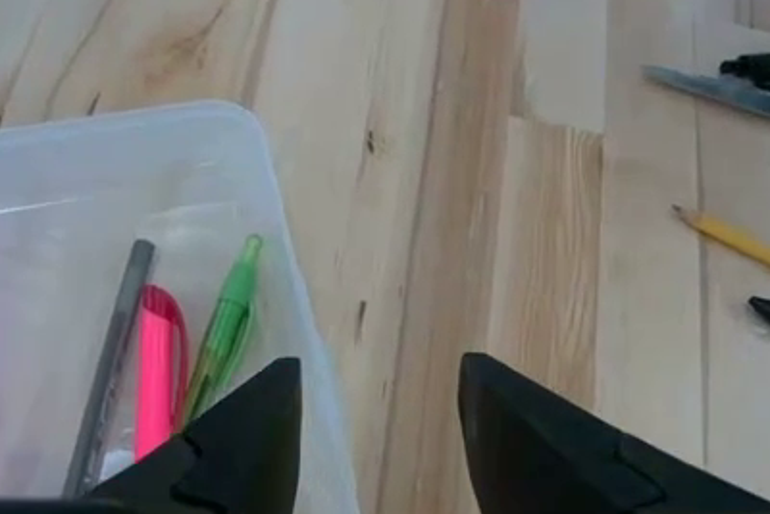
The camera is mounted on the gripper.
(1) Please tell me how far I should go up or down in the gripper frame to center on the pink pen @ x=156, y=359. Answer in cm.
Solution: 4.4 down
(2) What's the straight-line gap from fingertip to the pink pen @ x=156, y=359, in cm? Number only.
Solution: 12.5
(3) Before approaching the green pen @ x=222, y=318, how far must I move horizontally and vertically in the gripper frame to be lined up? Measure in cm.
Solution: 4.8 to the left; 3.5 down
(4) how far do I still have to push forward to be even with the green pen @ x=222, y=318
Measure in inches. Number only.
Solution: 4.3
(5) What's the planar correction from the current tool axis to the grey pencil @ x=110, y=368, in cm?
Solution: 8.8 to the left; 5.1 down
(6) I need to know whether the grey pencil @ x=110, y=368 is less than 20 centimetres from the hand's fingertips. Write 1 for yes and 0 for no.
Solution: 1
